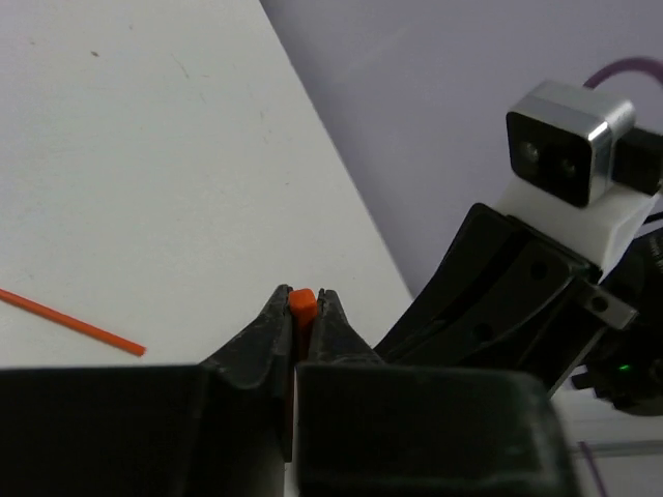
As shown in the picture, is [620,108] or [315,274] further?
[315,274]

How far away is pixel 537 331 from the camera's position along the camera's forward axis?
0.168 meters

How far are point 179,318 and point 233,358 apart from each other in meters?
0.305

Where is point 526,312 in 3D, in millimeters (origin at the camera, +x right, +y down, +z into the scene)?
(81, 24, 161)

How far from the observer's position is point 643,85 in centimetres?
56.9

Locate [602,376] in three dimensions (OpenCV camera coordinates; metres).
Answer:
(0.173, 0.077, 0.250)

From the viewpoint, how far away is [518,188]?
0.598 ft

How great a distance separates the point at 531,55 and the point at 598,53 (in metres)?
0.087

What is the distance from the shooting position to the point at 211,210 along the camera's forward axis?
1.452ft

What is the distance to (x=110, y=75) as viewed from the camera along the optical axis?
1.316 feet

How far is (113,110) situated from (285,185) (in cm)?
23.8

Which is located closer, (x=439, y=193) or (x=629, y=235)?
(x=629, y=235)

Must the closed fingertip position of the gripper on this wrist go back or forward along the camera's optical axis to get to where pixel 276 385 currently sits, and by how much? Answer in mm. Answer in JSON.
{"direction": "back", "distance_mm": 75}

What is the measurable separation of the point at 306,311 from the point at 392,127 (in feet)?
2.251

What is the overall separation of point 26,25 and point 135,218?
190mm

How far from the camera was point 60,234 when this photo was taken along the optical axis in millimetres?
310

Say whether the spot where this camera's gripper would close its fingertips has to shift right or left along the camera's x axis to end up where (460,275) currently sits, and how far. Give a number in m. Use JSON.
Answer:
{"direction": "right", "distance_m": 0.066}

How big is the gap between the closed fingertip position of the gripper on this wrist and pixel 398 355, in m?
0.050

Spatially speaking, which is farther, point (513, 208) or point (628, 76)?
point (628, 76)

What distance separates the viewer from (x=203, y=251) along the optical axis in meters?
0.413

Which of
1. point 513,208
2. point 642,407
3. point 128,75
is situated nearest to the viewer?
point 513,208

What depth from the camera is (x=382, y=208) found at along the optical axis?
2.623 ft

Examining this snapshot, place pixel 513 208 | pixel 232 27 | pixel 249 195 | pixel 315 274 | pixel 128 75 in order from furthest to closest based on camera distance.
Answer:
pixel 232 27
pixel 315 274
pixel 249 195
pixel 128 75
pixel 513 208

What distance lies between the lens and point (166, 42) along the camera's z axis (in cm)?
48.5

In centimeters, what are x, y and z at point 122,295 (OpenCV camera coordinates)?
(-16.4, 3.5, 33.0)

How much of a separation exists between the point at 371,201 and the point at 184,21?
1.446 feet

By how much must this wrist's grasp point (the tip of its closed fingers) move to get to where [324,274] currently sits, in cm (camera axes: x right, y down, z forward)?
(0.7, 1.4, 41.4)
